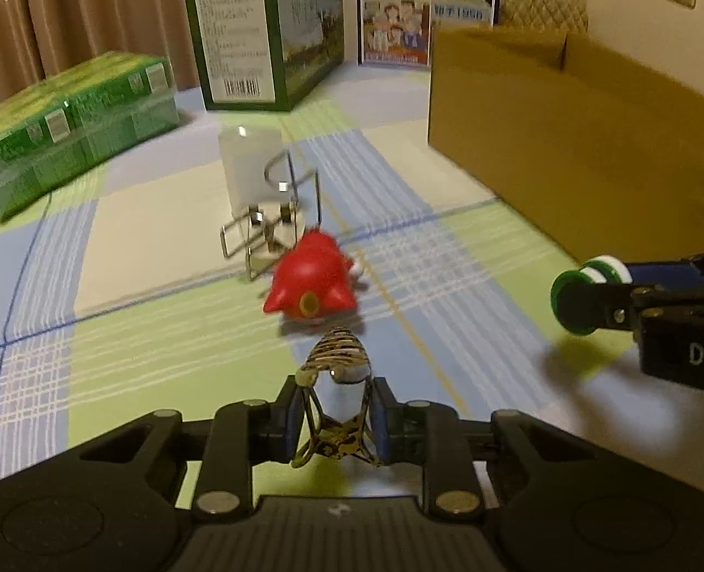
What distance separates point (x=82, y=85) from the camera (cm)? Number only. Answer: 36.5
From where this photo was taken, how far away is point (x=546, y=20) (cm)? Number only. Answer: 66.5
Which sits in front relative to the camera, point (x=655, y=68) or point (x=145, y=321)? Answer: point (x=145, y=321)
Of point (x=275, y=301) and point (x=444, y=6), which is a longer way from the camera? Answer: point (x=444, y=6)
